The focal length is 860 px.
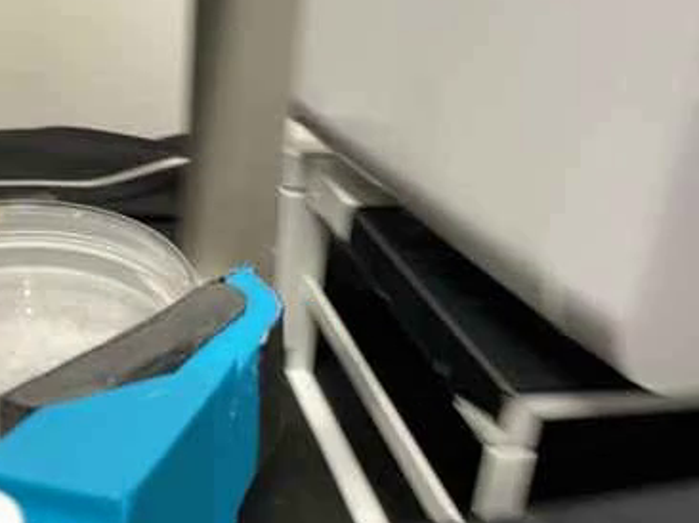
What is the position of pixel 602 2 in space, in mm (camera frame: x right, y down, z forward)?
(74, -77, 263)

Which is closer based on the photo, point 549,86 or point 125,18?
point 549,86

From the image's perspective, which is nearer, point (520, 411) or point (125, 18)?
point (520, 411)

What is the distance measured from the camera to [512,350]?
1.105ft

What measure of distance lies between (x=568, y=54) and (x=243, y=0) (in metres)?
0.10

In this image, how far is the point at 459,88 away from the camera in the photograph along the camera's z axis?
33.9 cm

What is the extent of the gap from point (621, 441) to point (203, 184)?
17.5 centimetres

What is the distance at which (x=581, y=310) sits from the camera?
0.30m

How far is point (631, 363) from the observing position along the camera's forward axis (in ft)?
0.97

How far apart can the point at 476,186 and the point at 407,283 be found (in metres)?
0.06

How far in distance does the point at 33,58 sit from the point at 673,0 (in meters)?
0.77

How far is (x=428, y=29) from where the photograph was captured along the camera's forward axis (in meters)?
0.35

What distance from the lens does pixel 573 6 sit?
273 mm

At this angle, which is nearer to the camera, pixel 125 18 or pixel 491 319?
pixel 491 319

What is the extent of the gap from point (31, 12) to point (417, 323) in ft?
2.16

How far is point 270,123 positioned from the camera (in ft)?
0.94

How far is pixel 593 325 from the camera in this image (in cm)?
29.9

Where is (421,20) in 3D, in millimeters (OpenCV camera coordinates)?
(30, -100, 356)

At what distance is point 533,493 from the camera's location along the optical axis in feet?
1.07

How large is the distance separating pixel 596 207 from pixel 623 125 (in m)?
0.03

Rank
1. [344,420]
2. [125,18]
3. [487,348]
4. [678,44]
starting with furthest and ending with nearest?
[125,18]
[344,420]
[487,348]
[678,44]

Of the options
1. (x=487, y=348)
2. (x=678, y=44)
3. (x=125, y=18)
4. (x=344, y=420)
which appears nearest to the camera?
(x=678, y=44)

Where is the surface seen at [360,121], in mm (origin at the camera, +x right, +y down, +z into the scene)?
(5, -70, 427)
